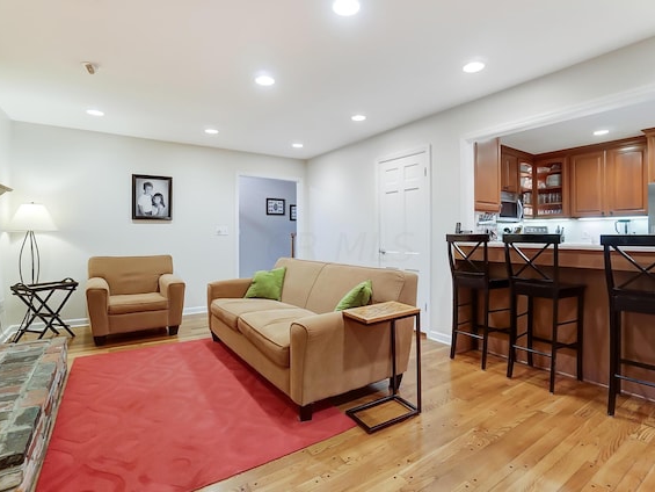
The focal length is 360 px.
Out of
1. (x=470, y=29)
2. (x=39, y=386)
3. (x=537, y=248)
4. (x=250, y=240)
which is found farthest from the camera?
(x=250, y=240)

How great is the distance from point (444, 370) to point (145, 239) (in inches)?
164

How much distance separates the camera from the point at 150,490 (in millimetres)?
1583

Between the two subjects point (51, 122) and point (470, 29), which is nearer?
point (470, 29)

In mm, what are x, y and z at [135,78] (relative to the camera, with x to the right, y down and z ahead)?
(-1613, -1408, 3050)

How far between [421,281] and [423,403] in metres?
1.82

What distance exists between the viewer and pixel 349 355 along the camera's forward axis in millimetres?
2254

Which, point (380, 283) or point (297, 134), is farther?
point (297, 134)

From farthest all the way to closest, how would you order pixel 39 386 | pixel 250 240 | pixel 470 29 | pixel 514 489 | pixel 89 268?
pixel 250 240 → pixel 89 268 → pixel 470 29 → pixel 39 386 → pixel 514 489

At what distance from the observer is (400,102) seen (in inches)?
140

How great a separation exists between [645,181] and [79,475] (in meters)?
6.19

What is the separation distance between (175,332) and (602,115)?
5.28 m

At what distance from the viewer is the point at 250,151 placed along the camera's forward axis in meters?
5.66

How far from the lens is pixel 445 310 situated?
3.72m

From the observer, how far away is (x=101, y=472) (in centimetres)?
171

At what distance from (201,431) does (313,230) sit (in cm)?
423

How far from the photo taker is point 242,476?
1.67 m

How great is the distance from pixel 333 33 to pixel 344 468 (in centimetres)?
255

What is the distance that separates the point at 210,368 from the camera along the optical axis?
302 centimetres

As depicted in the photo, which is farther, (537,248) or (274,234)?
(274,234)

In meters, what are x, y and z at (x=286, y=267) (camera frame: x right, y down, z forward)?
(-0.43, 0.23, 3.87)

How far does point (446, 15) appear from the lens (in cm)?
214

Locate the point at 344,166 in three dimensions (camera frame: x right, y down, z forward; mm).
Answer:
(267, -1187, 5310)
